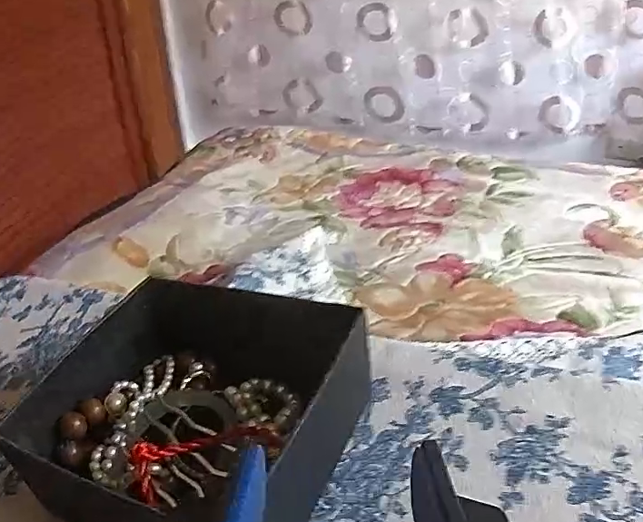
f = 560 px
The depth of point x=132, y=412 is 24.5cm.
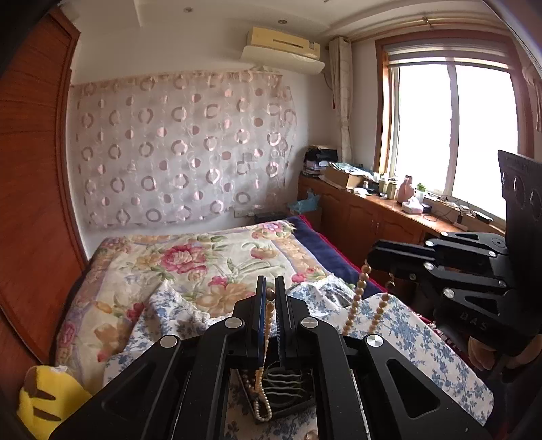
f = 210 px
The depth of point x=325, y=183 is 195.4cm.
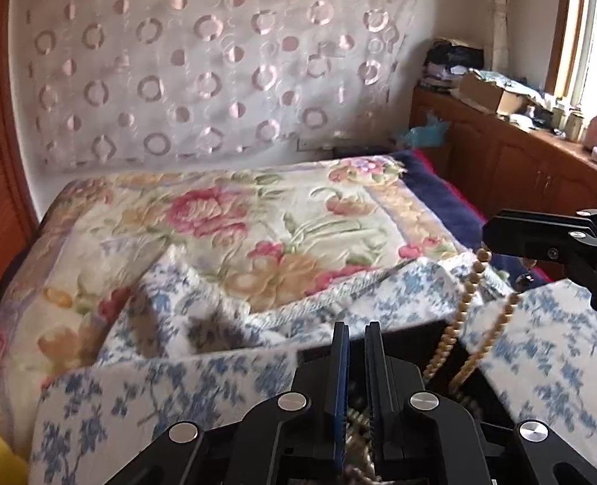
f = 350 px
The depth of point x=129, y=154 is 184.0cm.
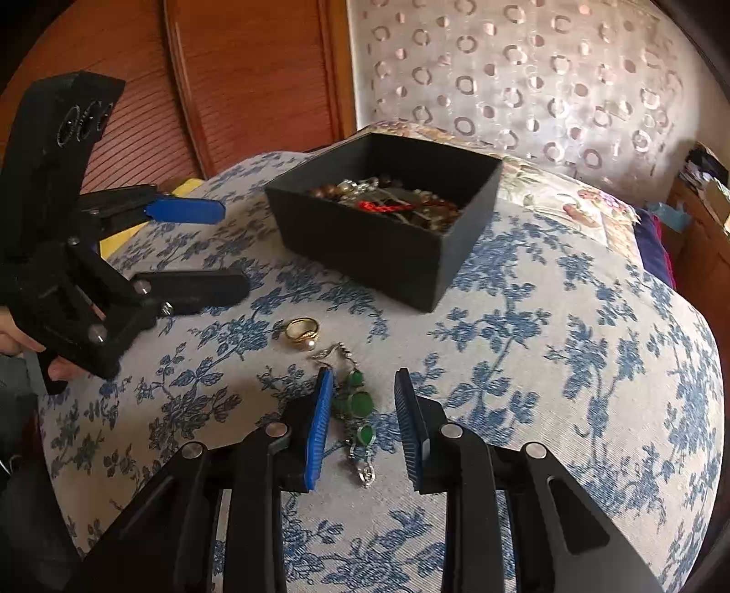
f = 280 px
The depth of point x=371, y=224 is 13.7cm.
